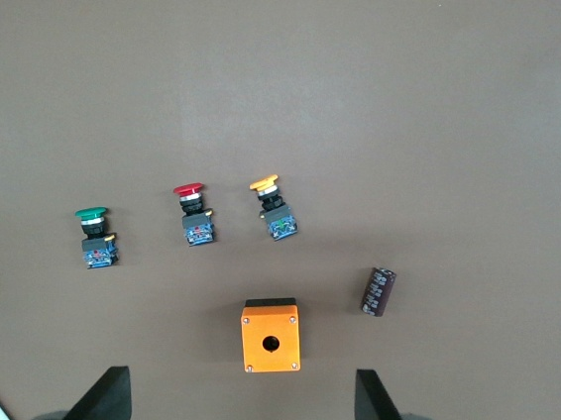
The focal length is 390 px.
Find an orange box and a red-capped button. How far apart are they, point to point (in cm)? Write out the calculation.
Orange box: at (271, 337), depth ≈ 50.3 cm
Red-capped button: at (191, 188), depth ≈ 48.6 cm
Difference in the image plane ≈ 21.7 cm
Depth difference = 50.3 - 48.6 = 1.7 cm
Distance = sqrt(difference in the image plane^2 + depth difference^2) = sqrt(21.7^2 + 1.7^2) = 21.8 cm
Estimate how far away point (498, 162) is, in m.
0.50
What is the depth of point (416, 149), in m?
0.50
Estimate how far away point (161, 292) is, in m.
0.55
